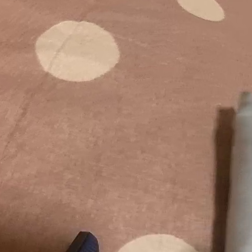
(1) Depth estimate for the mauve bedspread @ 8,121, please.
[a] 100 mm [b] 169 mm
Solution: [b]
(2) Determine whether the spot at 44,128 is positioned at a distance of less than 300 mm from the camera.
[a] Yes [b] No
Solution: [a]
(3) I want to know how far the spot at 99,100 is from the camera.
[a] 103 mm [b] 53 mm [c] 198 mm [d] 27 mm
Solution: [c]
